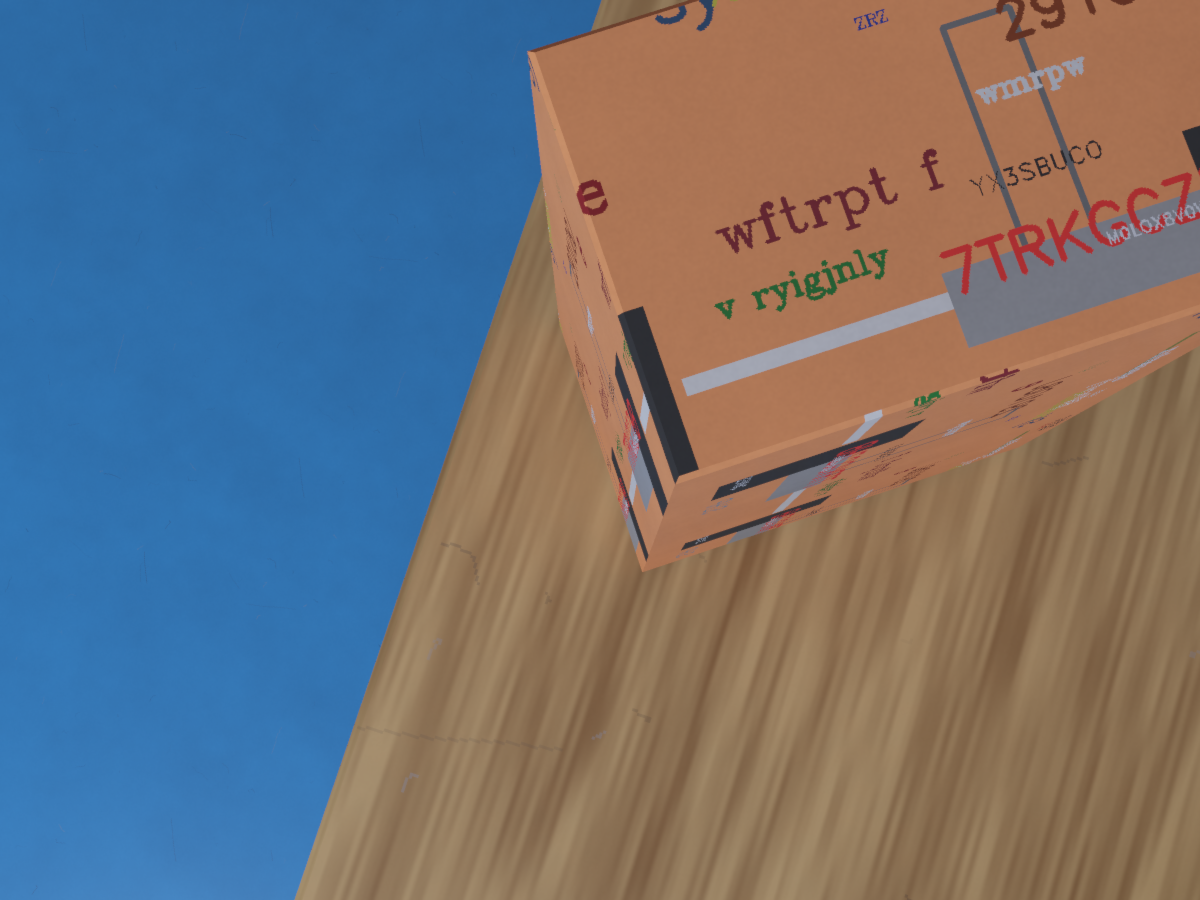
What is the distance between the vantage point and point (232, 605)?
1.15 meters

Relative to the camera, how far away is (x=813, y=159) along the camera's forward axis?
209 mm

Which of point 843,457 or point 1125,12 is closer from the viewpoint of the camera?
point 1125,12

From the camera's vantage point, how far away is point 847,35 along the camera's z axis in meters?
0.21

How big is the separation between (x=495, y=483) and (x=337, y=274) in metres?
0.85

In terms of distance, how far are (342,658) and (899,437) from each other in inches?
37.24

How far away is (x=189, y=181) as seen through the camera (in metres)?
1.20

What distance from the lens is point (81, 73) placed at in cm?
121.1

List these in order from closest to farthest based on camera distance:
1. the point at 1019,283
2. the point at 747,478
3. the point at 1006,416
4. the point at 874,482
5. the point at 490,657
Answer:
the point at 1019,283, the point at 747,478, the point at 1006,416, the point at 874,482, the point at 490,657

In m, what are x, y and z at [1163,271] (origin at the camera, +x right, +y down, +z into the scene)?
(0.073, -0.023, 0.207)

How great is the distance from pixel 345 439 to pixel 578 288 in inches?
36.36

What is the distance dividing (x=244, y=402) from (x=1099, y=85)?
1.02 metres

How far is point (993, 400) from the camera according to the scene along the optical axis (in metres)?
0.23

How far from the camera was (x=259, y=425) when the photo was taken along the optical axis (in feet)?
3.85

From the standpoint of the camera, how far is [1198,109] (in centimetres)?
21.0

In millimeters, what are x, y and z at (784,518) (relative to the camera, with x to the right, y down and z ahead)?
(40, 15, 344)

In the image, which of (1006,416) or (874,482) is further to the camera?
(874,482)
